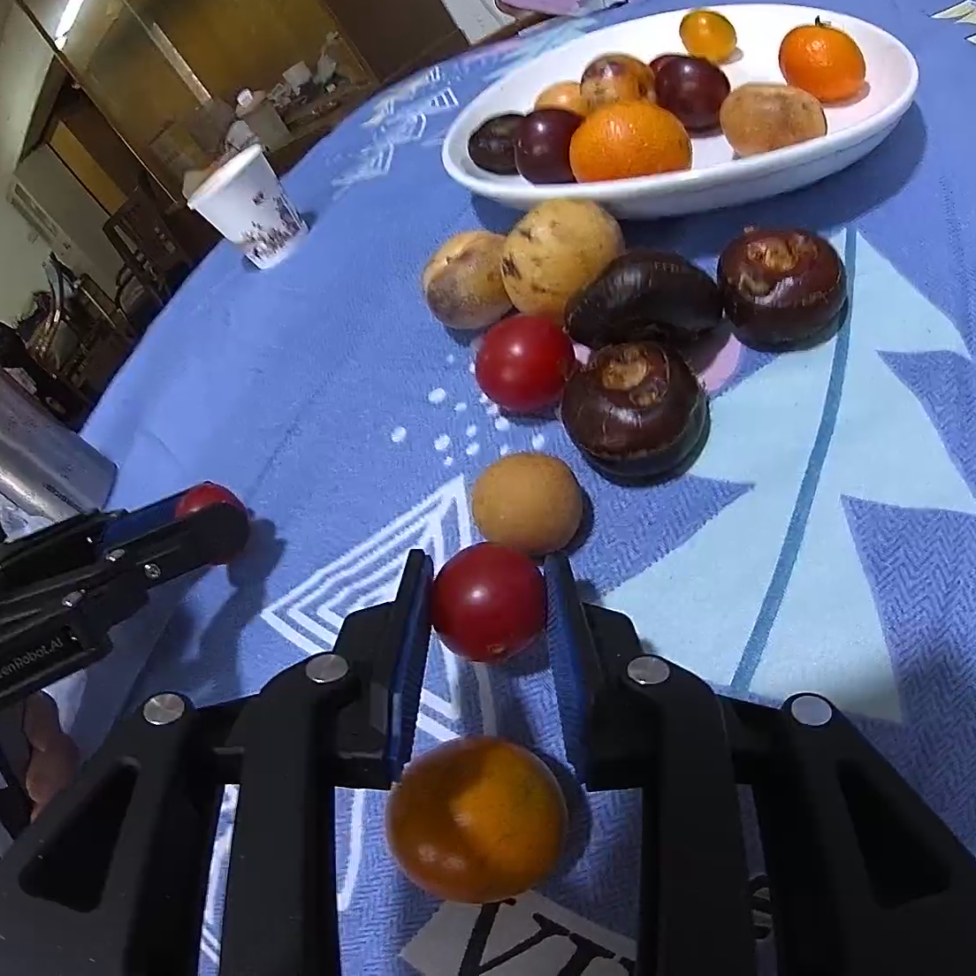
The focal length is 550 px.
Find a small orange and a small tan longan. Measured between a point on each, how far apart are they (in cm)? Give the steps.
Small orange: pixel (476, 818), depth ≈ 8.2 cm
Small tan longan: pixel (527, 504), depth ≈ 13.3 cm
Difference in the image plane ≈ 5.5 cm
Depth difference = 13.3 - 8.2 = 5.1 cm
Total distance = √(difference in the image plane² + depth difference²) = √(5.5² + 5.1²) = 7.5 cm
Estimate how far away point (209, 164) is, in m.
1.494
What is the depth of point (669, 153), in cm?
17.1
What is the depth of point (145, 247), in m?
1.634
